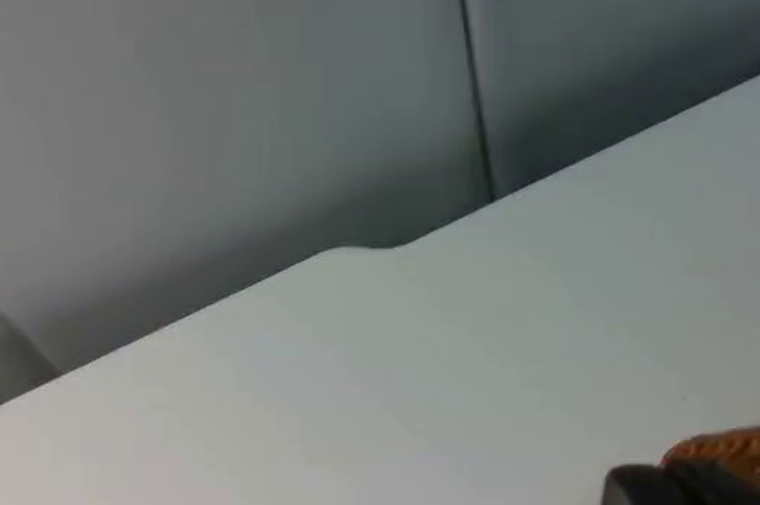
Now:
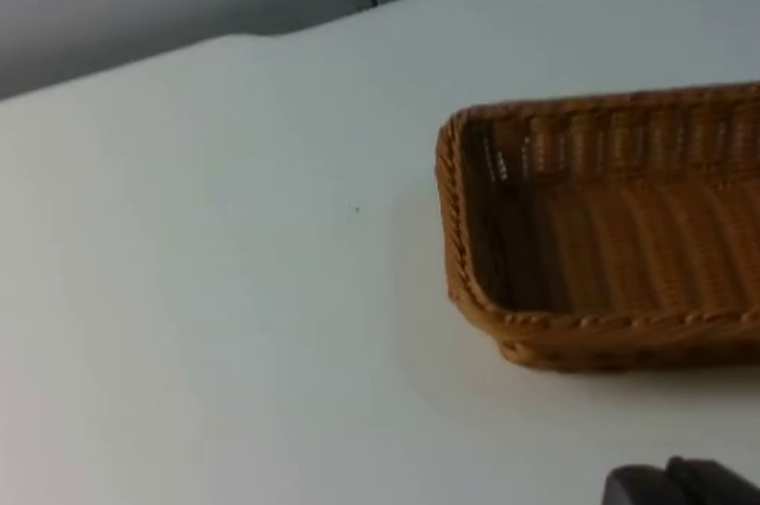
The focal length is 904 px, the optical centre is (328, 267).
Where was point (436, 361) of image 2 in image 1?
out of view
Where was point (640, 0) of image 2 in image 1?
out of view
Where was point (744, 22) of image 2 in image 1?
out of view
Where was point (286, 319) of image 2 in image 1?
out of view
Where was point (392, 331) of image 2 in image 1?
out of view
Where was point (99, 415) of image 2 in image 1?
out of view
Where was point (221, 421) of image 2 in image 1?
out of view
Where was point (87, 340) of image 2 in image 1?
out of view
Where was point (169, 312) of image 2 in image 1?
out of view
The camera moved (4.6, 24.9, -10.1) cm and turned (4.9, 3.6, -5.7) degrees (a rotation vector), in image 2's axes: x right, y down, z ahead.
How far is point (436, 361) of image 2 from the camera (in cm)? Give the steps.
Match in image 1: out of view, so can't triangulate
Depth ≈ 51.7 cm
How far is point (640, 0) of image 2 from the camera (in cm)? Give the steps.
Match in image 1: out of view, so can't triangulate
Depth ≈ 75.5 cm
